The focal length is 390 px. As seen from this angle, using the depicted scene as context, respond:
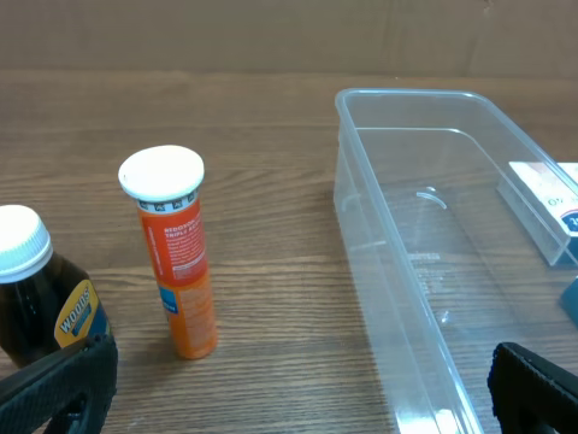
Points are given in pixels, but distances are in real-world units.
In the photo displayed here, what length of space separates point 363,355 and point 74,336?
167 millimetres

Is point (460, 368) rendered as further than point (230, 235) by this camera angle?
No

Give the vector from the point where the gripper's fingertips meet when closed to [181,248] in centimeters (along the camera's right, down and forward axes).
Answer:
(-5.0, -2.0, 8.0)

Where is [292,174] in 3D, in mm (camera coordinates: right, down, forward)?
(3, -43, 393)

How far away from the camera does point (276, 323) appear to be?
0.27 metres

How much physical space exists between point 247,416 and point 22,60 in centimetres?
56.7

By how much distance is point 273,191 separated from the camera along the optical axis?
37.2cm

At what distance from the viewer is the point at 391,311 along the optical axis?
217mm

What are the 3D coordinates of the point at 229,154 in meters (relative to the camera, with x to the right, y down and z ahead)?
(-0.062, -0.065, 0.413)

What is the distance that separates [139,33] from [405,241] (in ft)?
1.48

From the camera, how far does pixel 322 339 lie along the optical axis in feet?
0.85

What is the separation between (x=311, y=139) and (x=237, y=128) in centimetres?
8.6

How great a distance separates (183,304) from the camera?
0.666ft

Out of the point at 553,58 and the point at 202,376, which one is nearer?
the point at 202,376

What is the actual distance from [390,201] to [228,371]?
0.21 m

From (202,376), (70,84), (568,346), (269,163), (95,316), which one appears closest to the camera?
(95,316)

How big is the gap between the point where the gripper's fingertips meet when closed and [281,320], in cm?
17.7

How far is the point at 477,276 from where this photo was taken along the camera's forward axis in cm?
30.4

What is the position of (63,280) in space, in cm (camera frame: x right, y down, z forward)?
(-10.7, 3.0, 18.8)

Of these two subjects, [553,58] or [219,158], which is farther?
[553,58]

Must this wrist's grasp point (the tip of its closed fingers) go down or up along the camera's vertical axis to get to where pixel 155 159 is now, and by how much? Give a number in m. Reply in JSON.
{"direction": "up", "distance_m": 0.058}

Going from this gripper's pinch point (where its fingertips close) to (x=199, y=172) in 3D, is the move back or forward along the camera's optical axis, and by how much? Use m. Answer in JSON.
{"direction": "forward", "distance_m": 0.068}

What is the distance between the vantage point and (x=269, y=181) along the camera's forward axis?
1.256 ft

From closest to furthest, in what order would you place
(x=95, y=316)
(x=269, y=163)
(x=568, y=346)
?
(x=95, y=316) < (x=568, y=346) < (x=269, y=163)

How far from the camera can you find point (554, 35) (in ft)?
1.94

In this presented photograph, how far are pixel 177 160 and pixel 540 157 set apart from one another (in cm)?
23.7

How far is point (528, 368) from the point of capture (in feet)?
0.26
